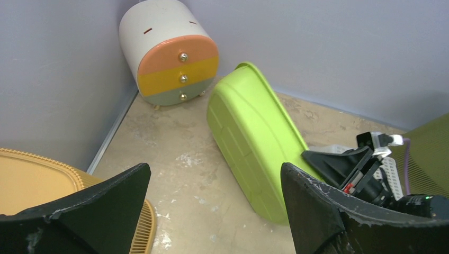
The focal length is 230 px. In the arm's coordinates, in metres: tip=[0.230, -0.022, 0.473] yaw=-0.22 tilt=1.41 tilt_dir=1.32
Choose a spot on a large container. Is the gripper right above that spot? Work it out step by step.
Large container: at (169, 47)
Going straight down, the gripper lands at: (190, 242)
Offset right in the image ≈ -0.088 m
Offset up in the image ≈ 0.369 m
Image right, in the arm's axes = (cos(yaw), sin(yaw)) = (cos(-0.22), sin(-0.22)) = (0.976, -0.218)
Image up, in the arm's axes = (-sin(yaw), cos(yaw)) = (0.218, 0.976)
Move = offset right * image right + offset up * image up = -0.088 * (0.976, -0.218) + 0.369 * (0.218, 0.976) = (-0.005, 0.379) m
Goal = tip + move = (0.230, -0.022) + (-0.005, 0.379) = (0.225, 0.357) m
Length of the move = sqrt((-0.005)^2 + 0.379^2) = 0.379 m
Lined up (within 0.02 m)? 0.379 >= 0.02, so no
